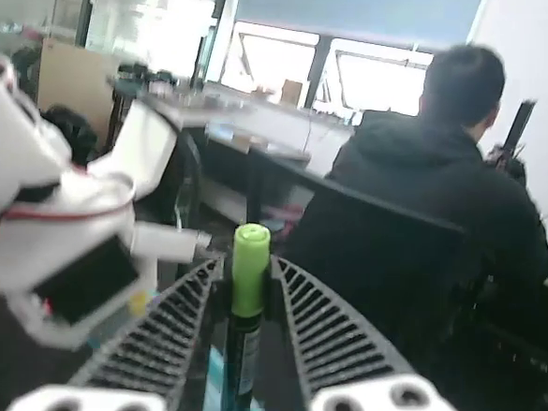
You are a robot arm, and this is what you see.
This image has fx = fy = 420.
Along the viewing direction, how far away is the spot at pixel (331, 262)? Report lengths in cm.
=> 77.6 cm
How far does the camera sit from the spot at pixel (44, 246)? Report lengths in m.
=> 0.132 m
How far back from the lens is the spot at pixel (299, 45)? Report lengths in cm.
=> 237.3 cm
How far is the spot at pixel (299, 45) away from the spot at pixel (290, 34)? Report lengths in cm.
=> 8.9 cm
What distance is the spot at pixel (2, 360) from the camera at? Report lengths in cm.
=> 37.2 cm
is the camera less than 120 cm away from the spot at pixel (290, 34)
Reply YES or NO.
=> NO
